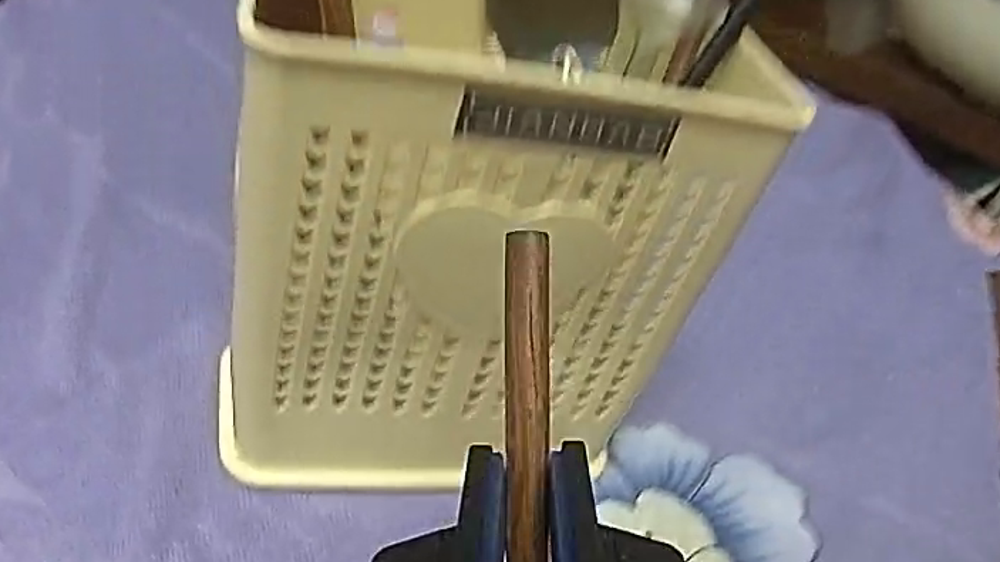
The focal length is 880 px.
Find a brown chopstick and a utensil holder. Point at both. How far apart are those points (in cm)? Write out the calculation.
Brown chopstick: pixel (528, 246), depth ≈ 12.3 cm
Utensil holder: pixel (386, 170), depth ≈ 19.6 cm
Difference across the image ≈ 3.7 cm
Depth difference = 19.6 − 12.3 = 7.3 cm
Straight-line distance = √(difference across the image² + depth difference²) = √(3.7² + 7.3²) = 8.2 cm
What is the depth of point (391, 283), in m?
0.22
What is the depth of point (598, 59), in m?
0.25
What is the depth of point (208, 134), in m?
0.39
